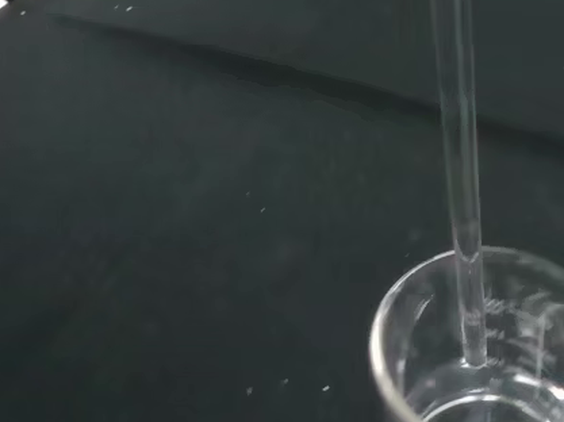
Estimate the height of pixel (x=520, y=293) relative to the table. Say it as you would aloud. eight centimetres
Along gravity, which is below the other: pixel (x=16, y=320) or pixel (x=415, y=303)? pixel (x=16, y=320)
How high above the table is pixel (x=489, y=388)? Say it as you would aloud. three centimetres
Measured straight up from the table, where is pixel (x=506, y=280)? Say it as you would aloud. nine centimetres
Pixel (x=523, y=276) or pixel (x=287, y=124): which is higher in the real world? pixel (x=523, y=276)
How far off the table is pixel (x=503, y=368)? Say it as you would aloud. four centimetres
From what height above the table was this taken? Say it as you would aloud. thirty-one centimetres
